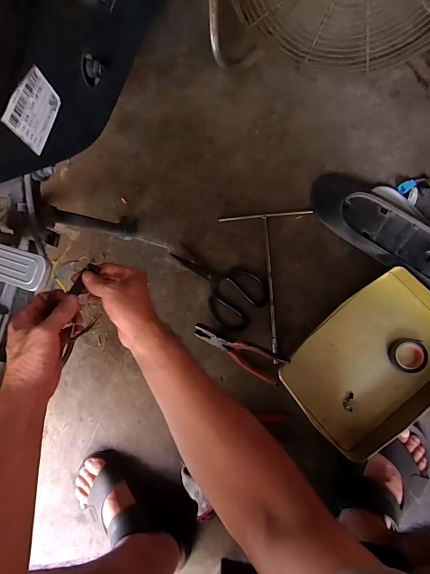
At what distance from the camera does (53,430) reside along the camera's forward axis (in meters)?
0.664

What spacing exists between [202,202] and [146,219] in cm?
12.8

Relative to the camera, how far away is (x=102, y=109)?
50.7cm

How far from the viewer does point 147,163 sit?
72.0cm

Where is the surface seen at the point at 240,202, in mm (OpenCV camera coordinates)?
(55, -181, 674)

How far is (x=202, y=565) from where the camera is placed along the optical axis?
0.595 m

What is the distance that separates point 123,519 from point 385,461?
457mm

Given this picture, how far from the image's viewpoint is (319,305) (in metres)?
0.593

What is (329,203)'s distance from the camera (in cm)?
62.7

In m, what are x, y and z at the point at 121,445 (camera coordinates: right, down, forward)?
(-0.187, 0.321, 0.642)

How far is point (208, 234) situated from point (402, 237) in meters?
0.383

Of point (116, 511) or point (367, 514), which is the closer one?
point (367, 514)

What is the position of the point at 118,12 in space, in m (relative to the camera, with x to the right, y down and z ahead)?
(-0.145, -0.413, 0.482)

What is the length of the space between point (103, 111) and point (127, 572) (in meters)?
0.707

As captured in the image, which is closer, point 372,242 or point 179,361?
point 179,361

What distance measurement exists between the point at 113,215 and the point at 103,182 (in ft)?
0.275

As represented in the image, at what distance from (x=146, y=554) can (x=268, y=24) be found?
91.6 centimetres

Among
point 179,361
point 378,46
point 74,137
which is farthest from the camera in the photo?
point 378,46

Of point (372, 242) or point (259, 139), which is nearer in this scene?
point (372, 242)

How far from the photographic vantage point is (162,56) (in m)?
0.769

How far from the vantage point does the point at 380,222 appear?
60.3 centimetres

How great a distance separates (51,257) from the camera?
738mm

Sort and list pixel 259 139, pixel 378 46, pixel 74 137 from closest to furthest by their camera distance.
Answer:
1. pixel 74 137
2. pixel 378 46
3. pixel 259 139
